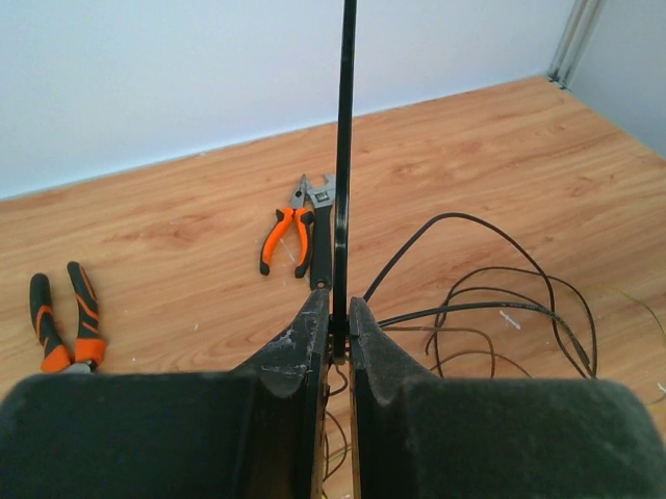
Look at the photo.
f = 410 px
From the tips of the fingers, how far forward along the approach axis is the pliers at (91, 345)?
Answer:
3.6 in
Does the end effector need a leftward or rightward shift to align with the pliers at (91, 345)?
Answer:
Left
